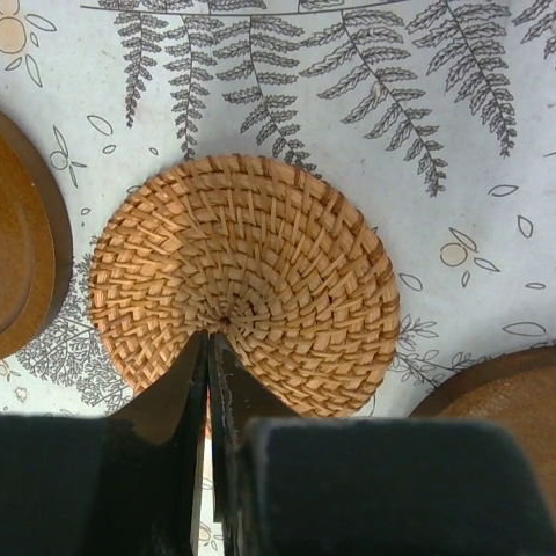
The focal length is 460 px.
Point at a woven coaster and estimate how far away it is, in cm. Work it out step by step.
Location: (239, 246)
Edges: (93, 261), (399, 301)
Size in the image = sqrt((399 - 93)^2 + (301 - 261)^2) = 309 px
Physical size ≈ 10.2 cm
Depth = focal length * physical size / size in the image = 460 * 10.2 / 309 = 15.2 cm
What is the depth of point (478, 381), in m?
0.14
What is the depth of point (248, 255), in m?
0.14
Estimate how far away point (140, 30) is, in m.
0.14
